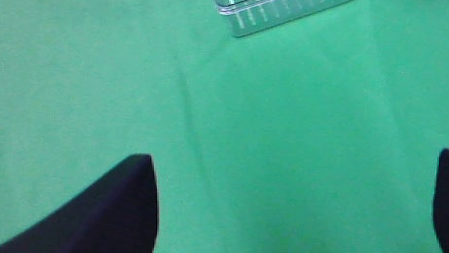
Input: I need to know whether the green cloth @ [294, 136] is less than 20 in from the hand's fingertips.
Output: yep
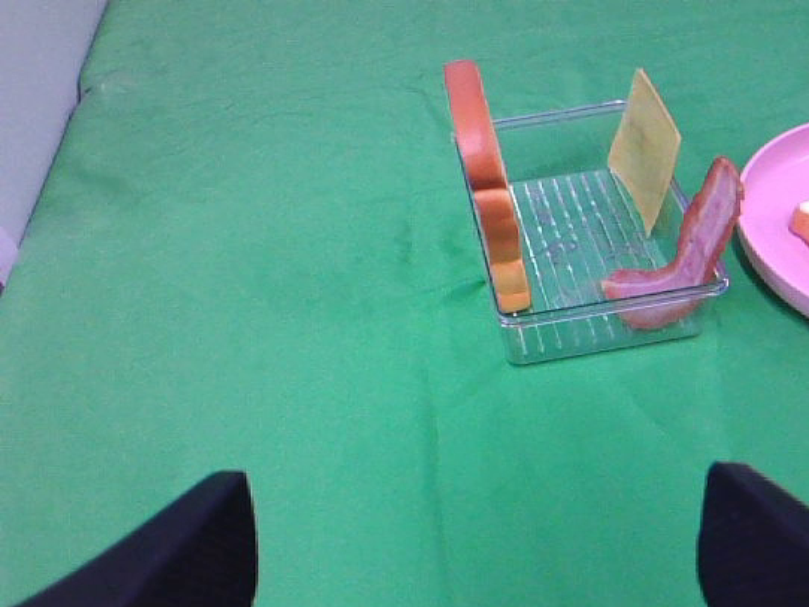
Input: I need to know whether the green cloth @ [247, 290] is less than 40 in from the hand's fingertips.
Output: yep
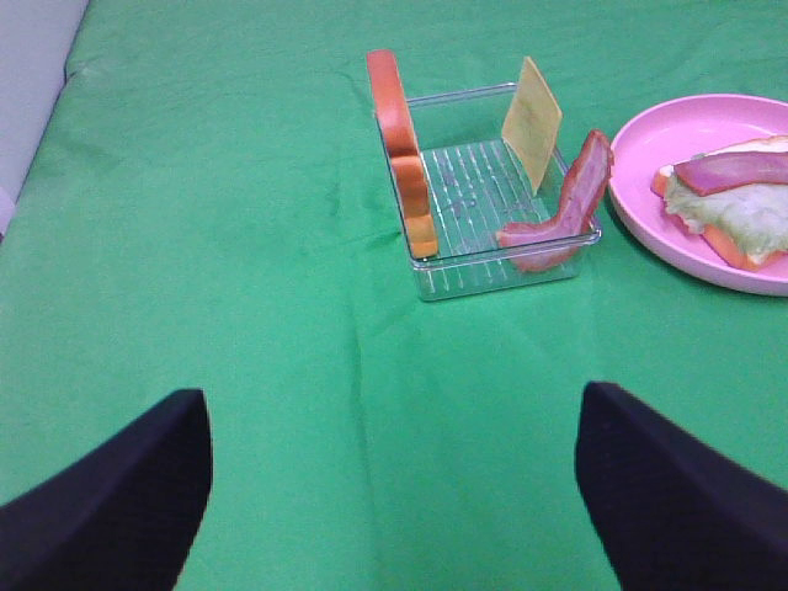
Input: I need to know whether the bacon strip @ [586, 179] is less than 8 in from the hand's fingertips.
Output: nope
